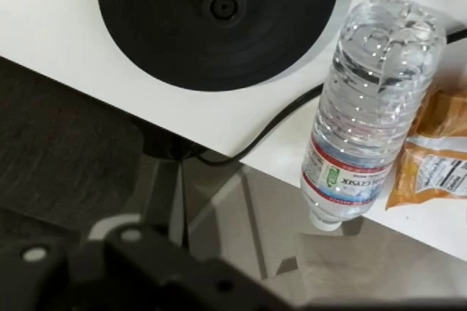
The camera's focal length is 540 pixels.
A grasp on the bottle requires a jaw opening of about 0.061 meters.
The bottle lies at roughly 0.312 meters from the camera.
